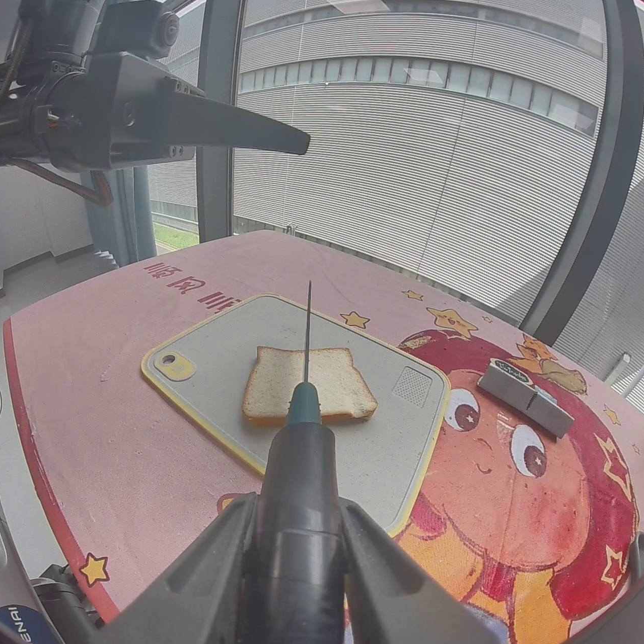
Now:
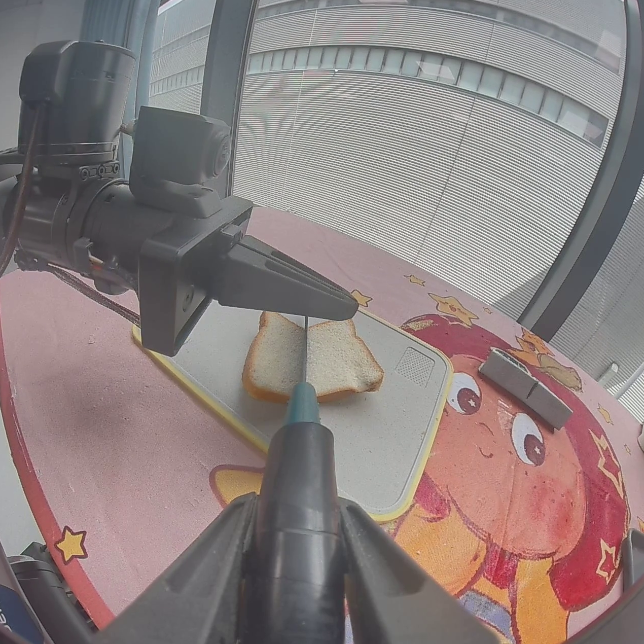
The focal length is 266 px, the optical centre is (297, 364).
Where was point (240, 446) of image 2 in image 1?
[244, 476]
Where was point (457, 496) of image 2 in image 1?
[453, 514]
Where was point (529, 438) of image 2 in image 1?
[530, 449]
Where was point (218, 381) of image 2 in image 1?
[221, 414]
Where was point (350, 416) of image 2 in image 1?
[347, 439]
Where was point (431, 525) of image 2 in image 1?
[427, 543]
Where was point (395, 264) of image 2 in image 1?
[393, 281]
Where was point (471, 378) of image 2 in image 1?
[469, 393]
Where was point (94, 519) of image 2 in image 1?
[114, 545]
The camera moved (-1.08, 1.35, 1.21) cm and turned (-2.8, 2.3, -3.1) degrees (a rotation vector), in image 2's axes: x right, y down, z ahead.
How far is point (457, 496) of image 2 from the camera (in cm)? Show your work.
In image 1: (453, 514)
Lens distortion: too large to triangulate
Depth ≈ 15.3 cm
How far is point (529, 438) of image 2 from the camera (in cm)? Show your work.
In image 1: (530, 449)
Lens distortion: too large to triangulate
Depth ≈ 20.1 cm
